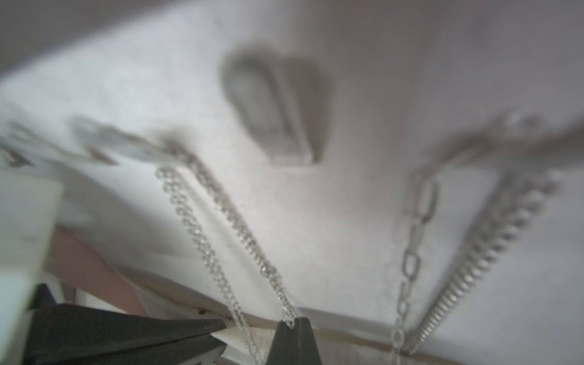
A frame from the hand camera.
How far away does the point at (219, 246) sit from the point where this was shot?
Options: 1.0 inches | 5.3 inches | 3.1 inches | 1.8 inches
3.1 inches
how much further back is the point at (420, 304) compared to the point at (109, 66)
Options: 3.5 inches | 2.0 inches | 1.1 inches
1.1 inches
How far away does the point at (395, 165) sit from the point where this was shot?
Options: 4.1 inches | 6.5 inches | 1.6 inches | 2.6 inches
1.6 inches
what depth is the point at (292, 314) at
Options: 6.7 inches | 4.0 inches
4.0 inches
